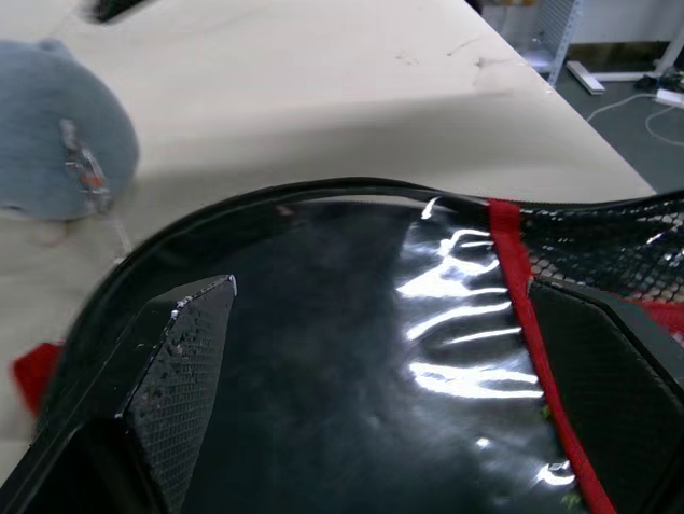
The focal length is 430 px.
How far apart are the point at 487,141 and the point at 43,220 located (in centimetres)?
23.8

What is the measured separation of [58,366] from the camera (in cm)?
13.4

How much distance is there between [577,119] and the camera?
0.28 m

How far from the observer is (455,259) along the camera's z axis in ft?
0.59

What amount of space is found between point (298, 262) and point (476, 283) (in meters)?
0.07

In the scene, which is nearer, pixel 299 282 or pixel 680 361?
pixel 680 361

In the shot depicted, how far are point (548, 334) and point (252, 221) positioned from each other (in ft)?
0.41

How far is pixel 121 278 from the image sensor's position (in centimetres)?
15.6

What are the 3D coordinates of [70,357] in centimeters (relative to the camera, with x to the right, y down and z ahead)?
(-8.7, 3.2, 13.5)

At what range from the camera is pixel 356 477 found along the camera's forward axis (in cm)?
12.2

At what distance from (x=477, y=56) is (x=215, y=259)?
0.924 feet

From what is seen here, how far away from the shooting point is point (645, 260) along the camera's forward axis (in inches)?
7.20

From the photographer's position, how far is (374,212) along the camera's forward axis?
0.19 metres

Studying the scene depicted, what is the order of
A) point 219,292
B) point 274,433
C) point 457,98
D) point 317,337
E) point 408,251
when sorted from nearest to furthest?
point 219,292 → point 274,433 → point 317,337 → point 408,251 → point 457,98

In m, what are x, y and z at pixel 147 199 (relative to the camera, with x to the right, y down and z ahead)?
(-0.094, -0.028, 0.204)

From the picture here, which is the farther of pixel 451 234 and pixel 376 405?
pixel 451 234

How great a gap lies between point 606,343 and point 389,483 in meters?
0.08

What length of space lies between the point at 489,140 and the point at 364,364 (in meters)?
0.17

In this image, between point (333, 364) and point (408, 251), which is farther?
point (408, 251)

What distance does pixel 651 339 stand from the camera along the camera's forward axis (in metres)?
0.07

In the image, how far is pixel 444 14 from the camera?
40.4 cm

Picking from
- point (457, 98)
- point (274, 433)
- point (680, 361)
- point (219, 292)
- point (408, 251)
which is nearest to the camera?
point (680, 361)

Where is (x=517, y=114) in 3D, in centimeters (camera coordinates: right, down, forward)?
(11.5, -9.3, 27.7)
